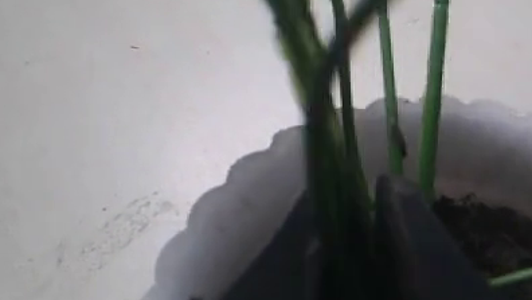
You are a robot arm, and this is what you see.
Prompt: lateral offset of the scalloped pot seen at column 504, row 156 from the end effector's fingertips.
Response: To line the gripper up with the scalloped pot, it needs to move 3.3 cm to the right.

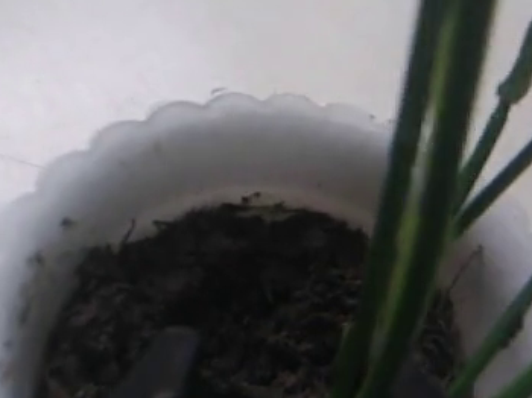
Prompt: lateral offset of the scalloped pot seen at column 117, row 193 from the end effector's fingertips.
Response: To line the gripper up with the scalloped pot, it needs to move 3.0 cm to the left.

